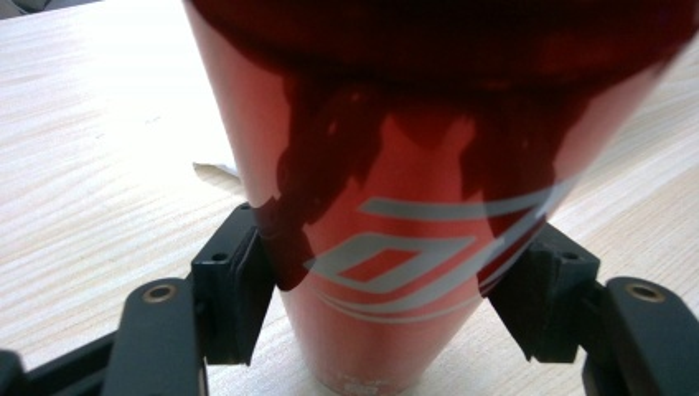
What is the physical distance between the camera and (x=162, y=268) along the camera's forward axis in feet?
0.567

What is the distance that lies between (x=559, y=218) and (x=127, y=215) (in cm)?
23.3

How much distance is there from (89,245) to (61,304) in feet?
0.101

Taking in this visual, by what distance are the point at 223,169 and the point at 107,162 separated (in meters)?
0.071

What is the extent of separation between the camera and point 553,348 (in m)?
0.075

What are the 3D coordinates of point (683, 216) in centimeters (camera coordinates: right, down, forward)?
(18.5, 1.0, 19.6)

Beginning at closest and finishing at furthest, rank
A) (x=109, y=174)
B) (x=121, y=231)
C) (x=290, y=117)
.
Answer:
(x=290, y=117)
(x=121, y=231)
(x=109, y=174)

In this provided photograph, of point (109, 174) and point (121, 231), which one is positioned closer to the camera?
point (121, 231)

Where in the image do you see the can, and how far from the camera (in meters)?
(396, 190), 0.046 meters

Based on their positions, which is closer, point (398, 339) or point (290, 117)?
point (290, 117)

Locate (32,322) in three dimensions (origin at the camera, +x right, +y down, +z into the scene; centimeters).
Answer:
(-13.9, 5.4, 15.6)

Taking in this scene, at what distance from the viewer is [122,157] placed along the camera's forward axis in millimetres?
216

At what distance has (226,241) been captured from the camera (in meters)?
0.080

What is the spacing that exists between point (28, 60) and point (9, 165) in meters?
0.120

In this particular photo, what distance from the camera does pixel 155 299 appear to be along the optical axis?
6.6cm

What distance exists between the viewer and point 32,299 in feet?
0.530

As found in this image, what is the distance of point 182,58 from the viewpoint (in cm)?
28.1

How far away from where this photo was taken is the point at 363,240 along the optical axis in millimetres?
54
